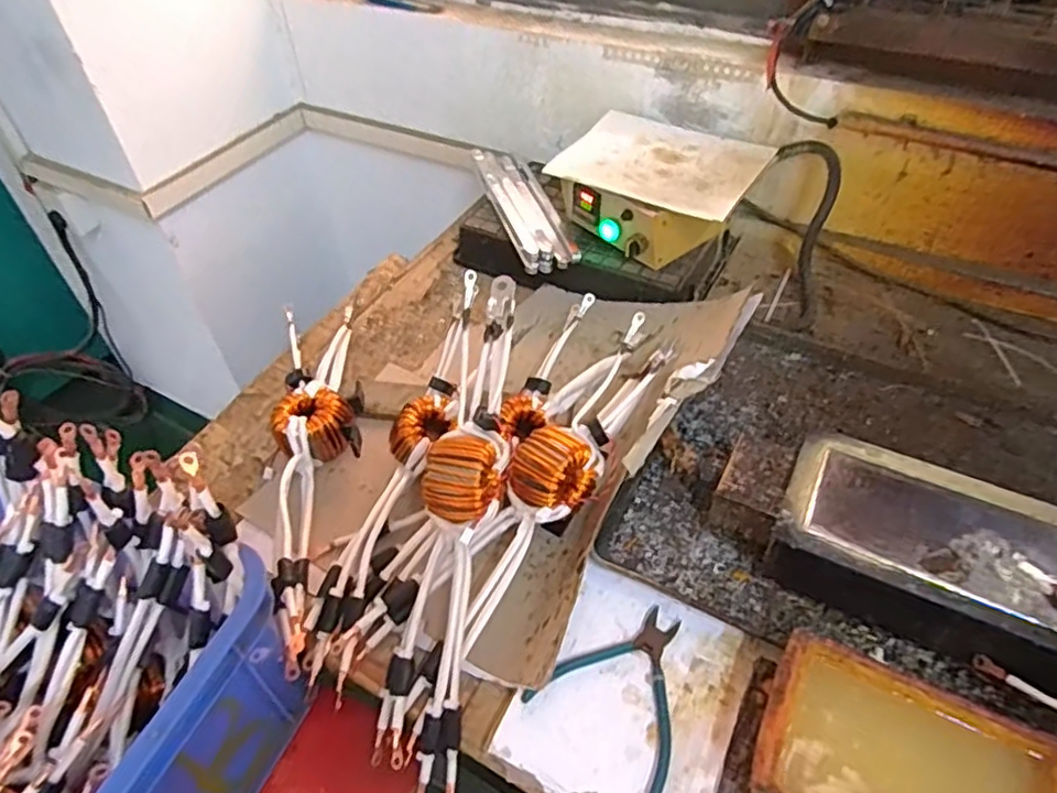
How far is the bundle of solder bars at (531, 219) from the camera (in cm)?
100.7
